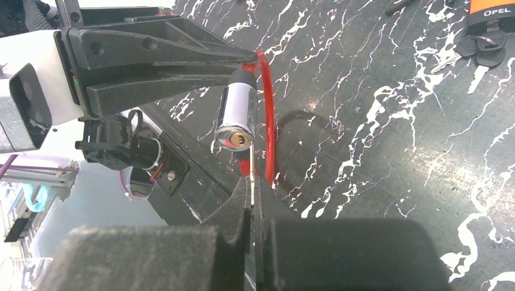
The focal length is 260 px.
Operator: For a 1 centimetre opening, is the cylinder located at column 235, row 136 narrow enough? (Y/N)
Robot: N.
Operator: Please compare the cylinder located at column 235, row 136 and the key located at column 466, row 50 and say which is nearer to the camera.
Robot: The cylinder.
